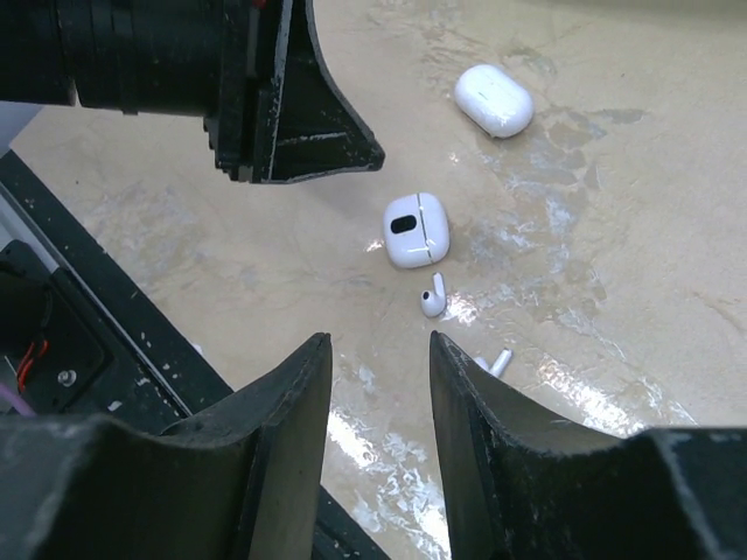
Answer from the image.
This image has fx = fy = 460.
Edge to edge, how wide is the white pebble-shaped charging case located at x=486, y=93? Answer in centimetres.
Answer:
About 3.9 cm.
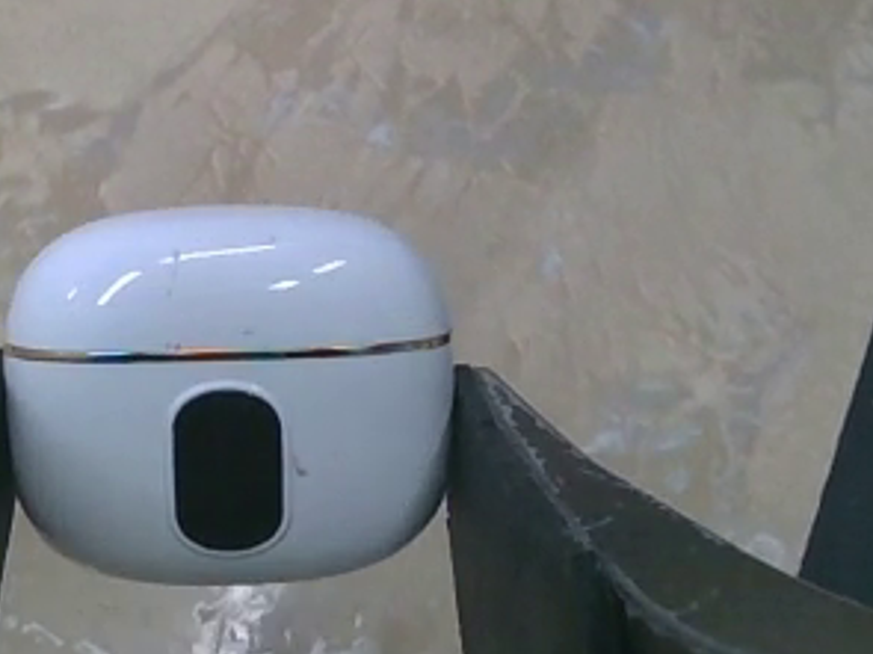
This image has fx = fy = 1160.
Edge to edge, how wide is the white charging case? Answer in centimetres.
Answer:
About 5.1 cm.
